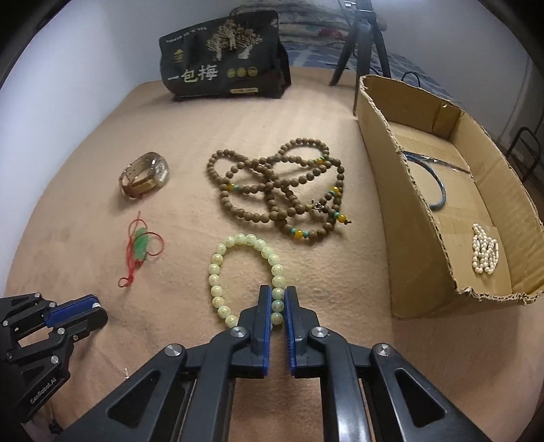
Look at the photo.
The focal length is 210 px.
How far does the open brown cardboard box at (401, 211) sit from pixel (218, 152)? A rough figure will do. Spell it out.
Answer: One hundred seventy-three millimetres.
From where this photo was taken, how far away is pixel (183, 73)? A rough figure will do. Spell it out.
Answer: Two hundred sixty-three millimetres.
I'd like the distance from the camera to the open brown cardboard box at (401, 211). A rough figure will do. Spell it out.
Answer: One hundred three millimetres.
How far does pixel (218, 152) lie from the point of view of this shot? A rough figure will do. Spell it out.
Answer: One hundred ninety-four millimetres.
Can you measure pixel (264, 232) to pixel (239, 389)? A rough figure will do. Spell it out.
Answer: One hundred six millimetres.
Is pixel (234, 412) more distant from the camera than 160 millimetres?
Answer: No.
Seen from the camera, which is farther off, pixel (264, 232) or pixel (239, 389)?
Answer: Pixel (264, 232).
